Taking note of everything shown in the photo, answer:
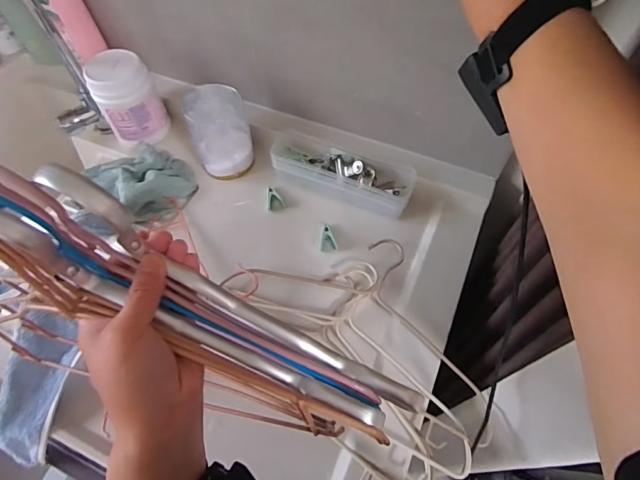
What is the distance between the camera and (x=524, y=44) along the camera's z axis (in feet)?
0.848

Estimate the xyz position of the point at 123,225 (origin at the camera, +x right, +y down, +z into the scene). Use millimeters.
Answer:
(-106, -8, 220)

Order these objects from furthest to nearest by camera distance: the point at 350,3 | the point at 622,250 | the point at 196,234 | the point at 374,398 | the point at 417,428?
the point at 196,234 > the point at 350,3 > the point at 417,428 > the point at 374,398 > the point at 622,250

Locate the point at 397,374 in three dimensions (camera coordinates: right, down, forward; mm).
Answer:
(112, 192, 576)

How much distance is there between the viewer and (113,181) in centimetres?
76.0

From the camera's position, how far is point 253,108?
0.760m

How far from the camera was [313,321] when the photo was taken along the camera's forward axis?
0.616 m

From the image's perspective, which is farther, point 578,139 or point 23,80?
point 23,80

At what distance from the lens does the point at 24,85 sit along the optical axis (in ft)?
3.210

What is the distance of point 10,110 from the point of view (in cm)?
97.3

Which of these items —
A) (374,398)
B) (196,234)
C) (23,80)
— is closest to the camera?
(374,398)

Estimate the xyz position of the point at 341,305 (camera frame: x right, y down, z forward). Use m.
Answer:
(0.034, 0.103, 0.633)

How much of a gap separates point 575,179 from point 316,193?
526mm

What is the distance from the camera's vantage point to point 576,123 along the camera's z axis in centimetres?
23.5

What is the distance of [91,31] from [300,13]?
47.2 centimetres

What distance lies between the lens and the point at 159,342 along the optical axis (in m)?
0.257

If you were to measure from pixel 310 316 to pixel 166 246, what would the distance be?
37.3 cm

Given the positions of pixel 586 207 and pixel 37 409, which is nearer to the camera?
pixel 586 207

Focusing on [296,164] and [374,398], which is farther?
[296,164]

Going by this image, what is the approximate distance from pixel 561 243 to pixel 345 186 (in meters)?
0.485

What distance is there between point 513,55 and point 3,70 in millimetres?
1120

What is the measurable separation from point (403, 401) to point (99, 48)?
914mm

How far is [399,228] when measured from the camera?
27.46 inches
